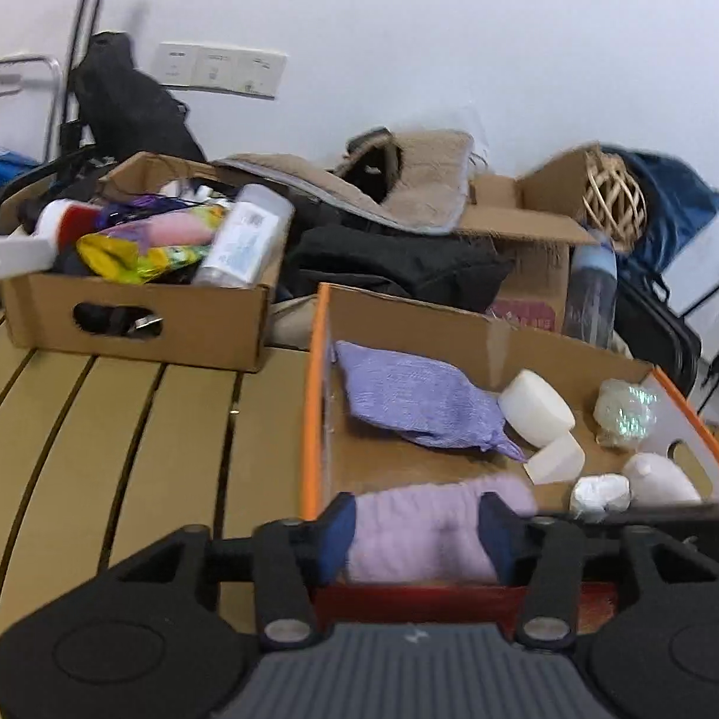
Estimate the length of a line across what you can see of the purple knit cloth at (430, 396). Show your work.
Real size ~ 5.9 cm
Opposite edges: (419, 445), (438, 361)
Size in the image = sqrt((438 - 419)**2 + (445 - 361)**2) = 86 px
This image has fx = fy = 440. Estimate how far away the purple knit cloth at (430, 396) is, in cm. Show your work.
Depth = focal length * real size / size in the image = 440 * 5.9 / 86 = 30.2 cm
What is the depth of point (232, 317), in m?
0.270
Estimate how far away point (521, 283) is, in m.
0.534
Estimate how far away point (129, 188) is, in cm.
36.8
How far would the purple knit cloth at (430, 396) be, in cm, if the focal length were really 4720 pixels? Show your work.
Depth = focal length * real size / size in the image = 4720 * 5.9 / 86 = 323.8 cm
